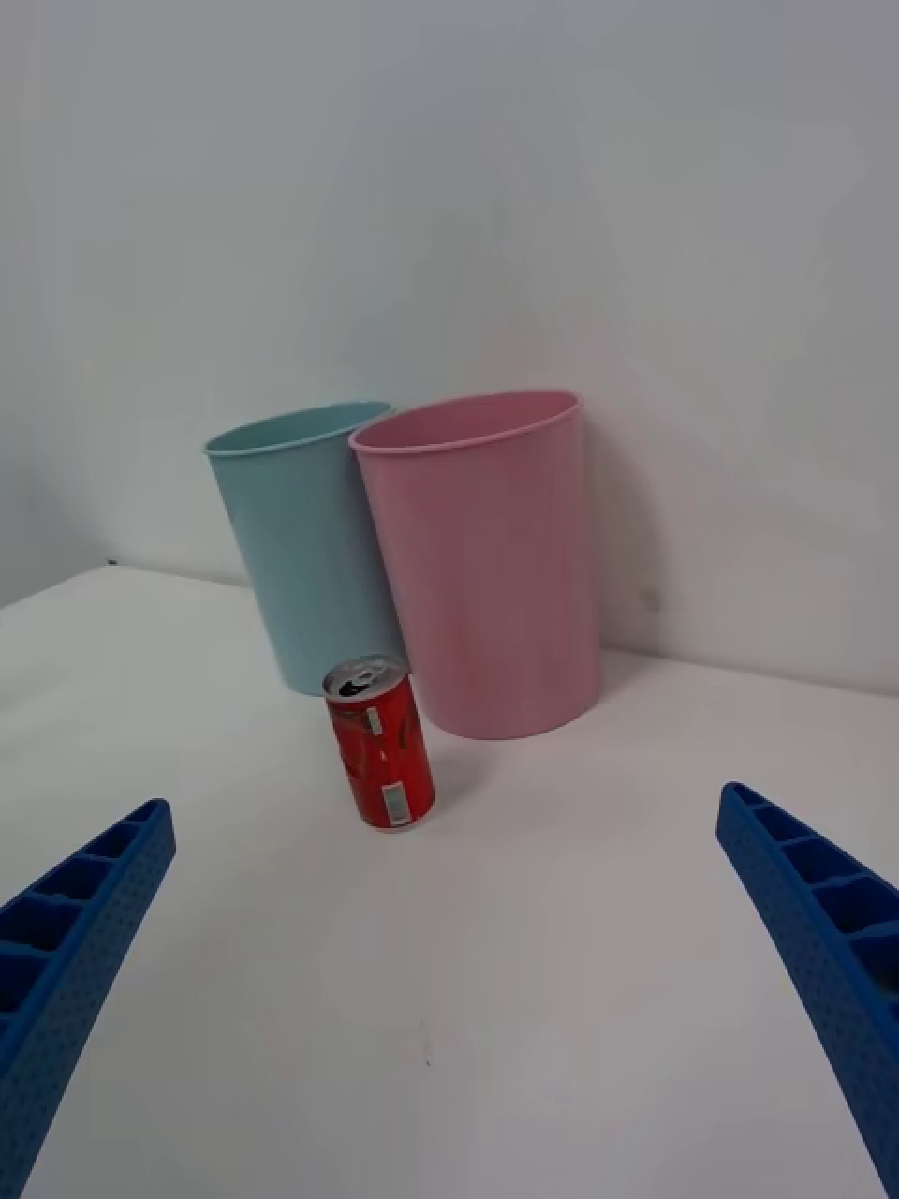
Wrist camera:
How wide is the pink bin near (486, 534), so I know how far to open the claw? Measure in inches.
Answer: That'd be about 5.7 inches.
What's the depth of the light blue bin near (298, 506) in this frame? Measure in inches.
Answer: The depth is 22.2 inches.
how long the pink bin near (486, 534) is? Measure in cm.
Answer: That's around 26.5 centimetres.
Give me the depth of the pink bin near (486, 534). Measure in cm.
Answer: That's 47.4 centimetres.
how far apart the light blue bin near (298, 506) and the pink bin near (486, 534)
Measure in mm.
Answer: I'd say 168 millimetres.
